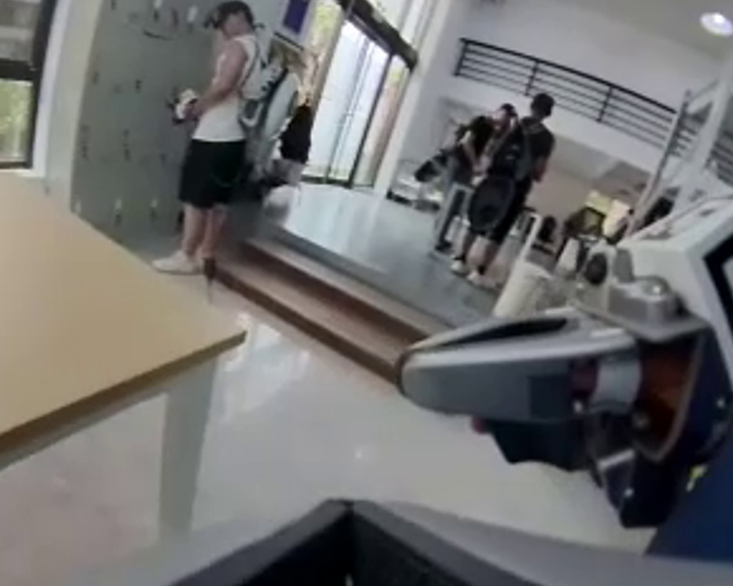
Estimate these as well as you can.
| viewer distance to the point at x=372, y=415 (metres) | 1.59 |
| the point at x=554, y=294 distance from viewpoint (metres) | 2.33 |
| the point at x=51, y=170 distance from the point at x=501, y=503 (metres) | 3.02 |
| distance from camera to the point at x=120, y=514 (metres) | 0.79 |
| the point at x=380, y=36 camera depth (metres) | 5.02 |
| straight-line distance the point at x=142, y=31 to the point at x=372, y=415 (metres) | 2.45 |
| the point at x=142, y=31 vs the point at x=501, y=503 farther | point at x=142, y=31 |
